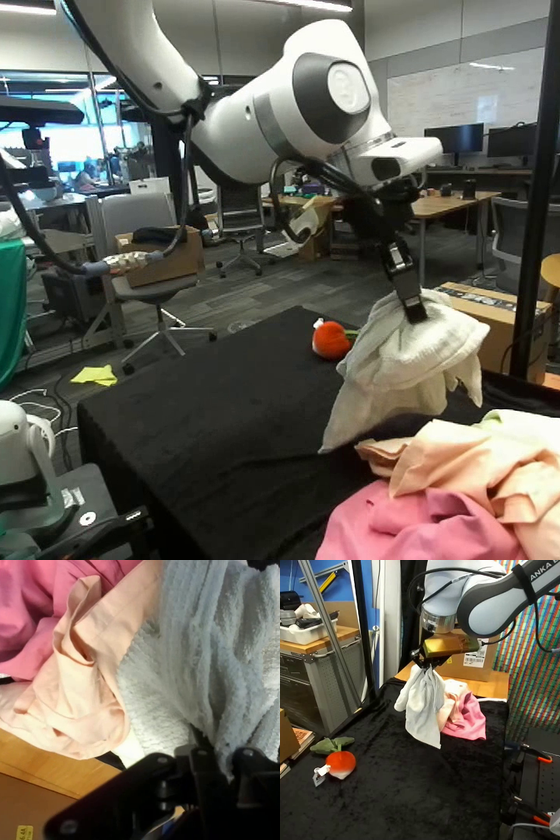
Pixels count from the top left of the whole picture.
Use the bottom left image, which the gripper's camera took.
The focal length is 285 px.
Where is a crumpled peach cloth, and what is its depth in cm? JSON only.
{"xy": [82, 692], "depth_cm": 28.1}
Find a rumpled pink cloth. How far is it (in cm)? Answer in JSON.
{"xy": [20, 618], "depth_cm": 28.2}
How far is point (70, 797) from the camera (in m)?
0.593
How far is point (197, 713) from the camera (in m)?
0.150
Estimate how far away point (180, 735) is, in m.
0.167
